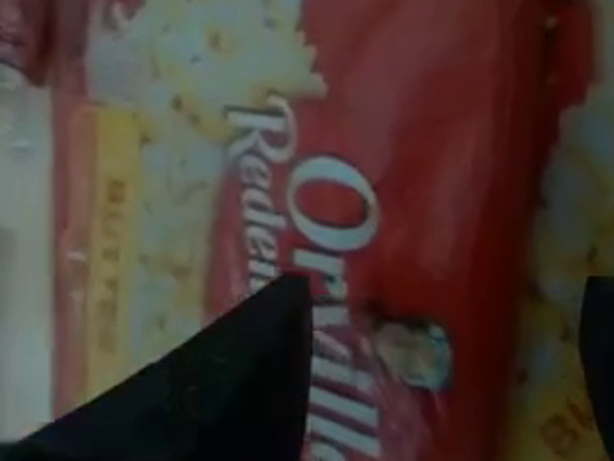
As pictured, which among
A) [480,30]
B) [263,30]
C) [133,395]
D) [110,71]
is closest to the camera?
[133,395]

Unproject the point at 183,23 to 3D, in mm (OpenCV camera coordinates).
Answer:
(-21, -36, 131)

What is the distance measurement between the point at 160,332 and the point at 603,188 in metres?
0.086

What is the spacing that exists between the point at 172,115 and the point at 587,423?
87 millimetres

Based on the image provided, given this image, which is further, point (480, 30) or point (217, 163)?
point (217, 163)

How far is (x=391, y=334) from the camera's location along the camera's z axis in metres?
0.114

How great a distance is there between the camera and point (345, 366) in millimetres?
120

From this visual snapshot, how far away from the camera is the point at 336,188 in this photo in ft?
0.379

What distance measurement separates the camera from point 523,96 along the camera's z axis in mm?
101

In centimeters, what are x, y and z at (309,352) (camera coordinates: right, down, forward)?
(0.1, 1.7, 10.4)

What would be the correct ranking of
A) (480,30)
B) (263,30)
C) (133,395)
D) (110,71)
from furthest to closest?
(110,71)
(263,30)
(480,30)
(133,395)

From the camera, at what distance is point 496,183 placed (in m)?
0.102

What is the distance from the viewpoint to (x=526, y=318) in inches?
4.42

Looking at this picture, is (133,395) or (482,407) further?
(482,407)

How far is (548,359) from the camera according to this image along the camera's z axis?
0.364 ft

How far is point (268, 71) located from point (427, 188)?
3.4cm

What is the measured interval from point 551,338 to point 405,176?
0.110 feet

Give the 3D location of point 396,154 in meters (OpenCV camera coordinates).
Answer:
(0.013, -0.011, 0.109)

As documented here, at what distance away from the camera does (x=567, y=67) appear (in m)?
0.103

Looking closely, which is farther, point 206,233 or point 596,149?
point 206,233

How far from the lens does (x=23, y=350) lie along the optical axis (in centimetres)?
20.5

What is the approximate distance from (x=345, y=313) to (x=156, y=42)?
0.060 metres

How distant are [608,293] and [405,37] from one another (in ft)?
0.150
